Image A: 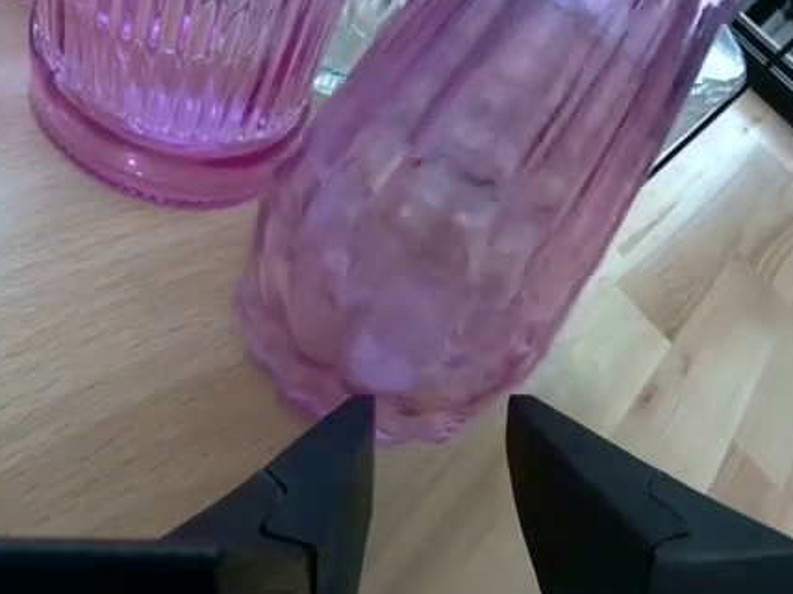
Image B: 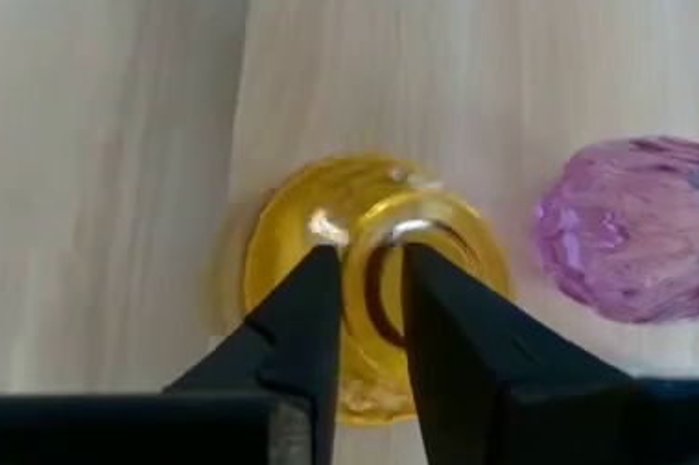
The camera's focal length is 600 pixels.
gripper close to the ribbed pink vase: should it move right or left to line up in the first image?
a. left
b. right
a.
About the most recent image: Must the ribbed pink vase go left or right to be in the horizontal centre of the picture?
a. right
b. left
b.
